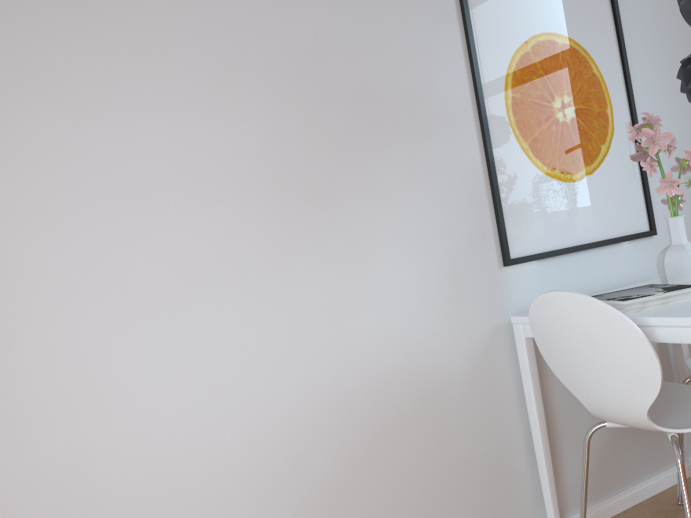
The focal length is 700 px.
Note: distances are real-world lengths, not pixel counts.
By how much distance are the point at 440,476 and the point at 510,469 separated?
0.29 meters

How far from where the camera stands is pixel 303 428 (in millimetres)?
1915

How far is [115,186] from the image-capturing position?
5.57 feet

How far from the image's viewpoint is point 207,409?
5.84ft

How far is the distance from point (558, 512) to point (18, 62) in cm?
206

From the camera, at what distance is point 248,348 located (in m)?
1.85

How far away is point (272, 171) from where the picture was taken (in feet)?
6.29

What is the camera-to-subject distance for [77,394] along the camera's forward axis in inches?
63.8

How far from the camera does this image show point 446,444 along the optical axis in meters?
2.16

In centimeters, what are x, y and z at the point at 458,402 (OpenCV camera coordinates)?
(35, 45, 219)

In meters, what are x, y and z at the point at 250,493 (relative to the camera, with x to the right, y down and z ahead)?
(-0.25, 0.61, 1.82)

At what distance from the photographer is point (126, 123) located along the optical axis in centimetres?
172

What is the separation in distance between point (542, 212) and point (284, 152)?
3.26 feet

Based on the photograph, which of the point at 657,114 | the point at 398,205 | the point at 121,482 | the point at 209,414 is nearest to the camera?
the point at 121,482

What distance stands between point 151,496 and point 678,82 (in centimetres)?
257

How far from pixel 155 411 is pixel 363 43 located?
1.22 meters

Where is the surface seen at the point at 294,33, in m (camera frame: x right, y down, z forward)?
(-0.15, -0.65, 1.98)

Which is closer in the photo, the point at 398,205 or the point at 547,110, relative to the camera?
the point at 398,205

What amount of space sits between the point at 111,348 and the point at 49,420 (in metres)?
0.21

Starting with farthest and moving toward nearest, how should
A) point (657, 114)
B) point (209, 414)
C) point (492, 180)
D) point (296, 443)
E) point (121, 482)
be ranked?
1. point (657, 114)
2. point (492, 180)
3. point (296, 443)
4. point (209, 414)
5. point (121, 482)

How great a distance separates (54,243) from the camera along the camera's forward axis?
5.30 ft

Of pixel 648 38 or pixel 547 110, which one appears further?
pixel 648 38

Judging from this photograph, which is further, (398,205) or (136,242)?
(398,205)
